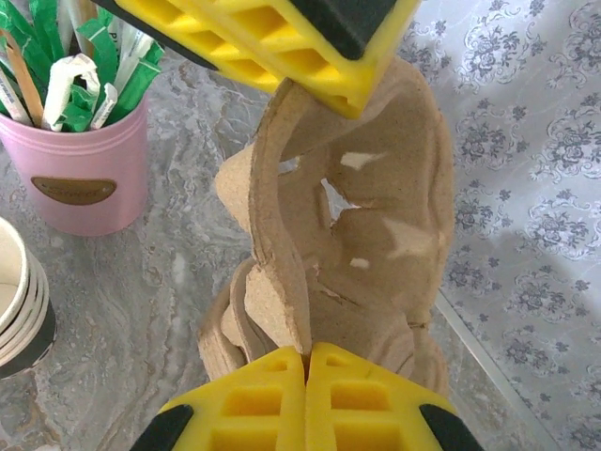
Input: If I drew a straight line from the pulp cup carrier at x=376, y=216 to the spot at x=186, y=298, how long would it be? Tell me briefly.
Output: Somewhere around 0.271 m.
Input: Can you tell if the spot at x=135, y=86 is more than 0.1 m away from the camera? Write 1 for yes and 0 for no.
Output: 1
Input: What's the z-distance of the pulp cup carrier at x=376, y=216 from the camera? Tell me briefly.
Output: 0.149 m, roughly.
